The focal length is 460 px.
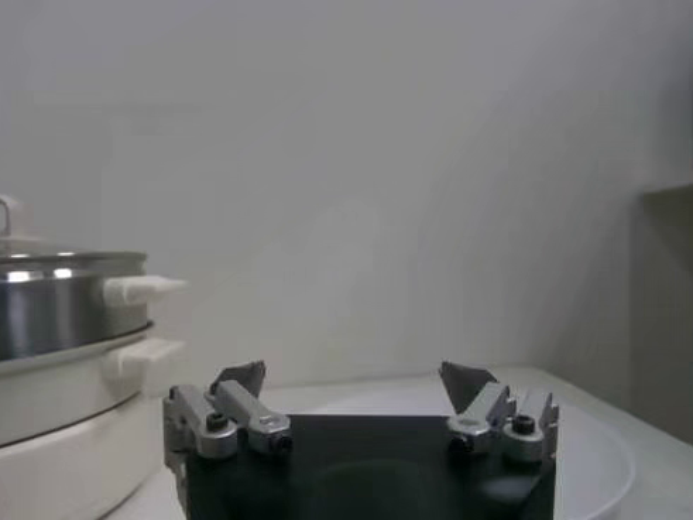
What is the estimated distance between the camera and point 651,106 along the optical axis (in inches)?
31.91

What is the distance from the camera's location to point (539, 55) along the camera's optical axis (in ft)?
2.596

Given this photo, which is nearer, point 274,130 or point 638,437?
point 638,437

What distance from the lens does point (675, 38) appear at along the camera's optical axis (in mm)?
814

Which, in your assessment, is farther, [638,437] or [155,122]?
[155,122]

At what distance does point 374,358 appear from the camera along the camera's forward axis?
2.534ft

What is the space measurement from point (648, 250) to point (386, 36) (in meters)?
0.583

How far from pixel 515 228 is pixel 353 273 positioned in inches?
11.33

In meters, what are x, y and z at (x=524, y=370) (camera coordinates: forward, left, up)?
(0.764, -0.291, -0.182)

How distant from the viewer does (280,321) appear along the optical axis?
29.81 inches

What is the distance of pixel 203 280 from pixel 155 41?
391 mm

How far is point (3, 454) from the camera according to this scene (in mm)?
313

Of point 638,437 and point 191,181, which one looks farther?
point 191,181

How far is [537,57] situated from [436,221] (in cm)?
32.8

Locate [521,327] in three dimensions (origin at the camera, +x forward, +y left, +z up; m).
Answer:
(0.798, -0.299, -0.115)

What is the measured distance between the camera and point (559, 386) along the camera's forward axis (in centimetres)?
66.9

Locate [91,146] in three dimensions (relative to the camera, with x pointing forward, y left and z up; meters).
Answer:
(0.727, 0.411, 0.182)

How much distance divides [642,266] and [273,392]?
66.8cm

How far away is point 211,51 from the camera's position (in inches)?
29.10

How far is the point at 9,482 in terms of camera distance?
31.3 cm

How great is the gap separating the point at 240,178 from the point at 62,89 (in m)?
0.316
